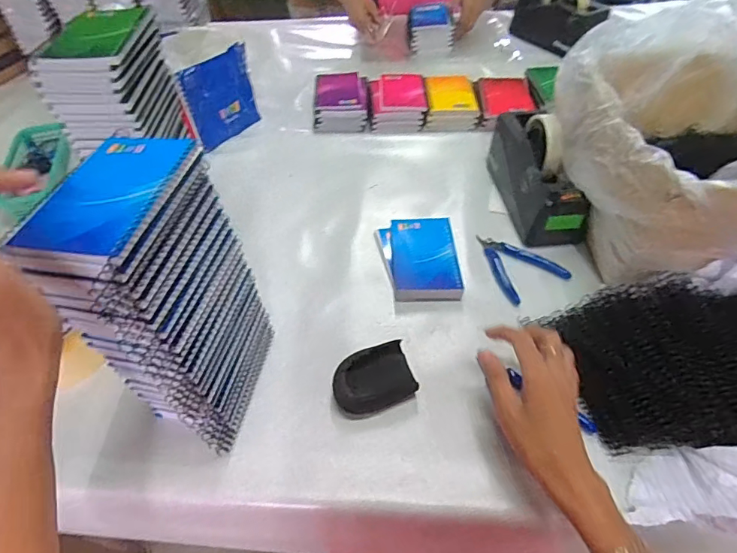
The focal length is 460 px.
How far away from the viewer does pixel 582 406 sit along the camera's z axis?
1.565 feet

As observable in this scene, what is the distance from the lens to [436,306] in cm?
57.0

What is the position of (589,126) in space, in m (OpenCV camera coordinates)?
(0.243, -0.166, 0.537)

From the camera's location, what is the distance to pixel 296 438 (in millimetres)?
459

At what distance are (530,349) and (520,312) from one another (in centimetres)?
13.4

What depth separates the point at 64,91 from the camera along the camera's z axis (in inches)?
17.04

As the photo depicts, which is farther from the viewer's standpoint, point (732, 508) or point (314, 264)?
point (314, 264)

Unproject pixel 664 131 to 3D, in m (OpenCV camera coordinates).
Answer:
(0.383, -0.189, 0.638)

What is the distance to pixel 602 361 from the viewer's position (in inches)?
19.21

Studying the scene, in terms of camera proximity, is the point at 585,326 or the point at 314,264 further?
the point at 314,264

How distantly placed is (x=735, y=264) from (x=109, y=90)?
2.186 ft

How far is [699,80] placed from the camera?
607mm

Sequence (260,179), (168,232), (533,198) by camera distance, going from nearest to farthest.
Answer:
(168,232), (533,198), (260,179)

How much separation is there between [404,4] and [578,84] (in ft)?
2.26

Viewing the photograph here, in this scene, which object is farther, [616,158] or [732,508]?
[616,158]

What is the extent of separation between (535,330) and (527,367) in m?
0.04

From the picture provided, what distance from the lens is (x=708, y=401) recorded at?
0.45 meters

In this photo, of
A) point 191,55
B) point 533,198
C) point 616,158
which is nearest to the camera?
point 616,158

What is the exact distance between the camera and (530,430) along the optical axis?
15.81 inches

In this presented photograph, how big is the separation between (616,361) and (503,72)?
0.66 m

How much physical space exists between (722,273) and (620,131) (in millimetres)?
190

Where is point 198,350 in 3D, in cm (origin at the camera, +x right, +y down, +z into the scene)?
(-14.3, 6.2, 37.8)

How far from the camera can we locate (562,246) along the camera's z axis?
24.80 inches
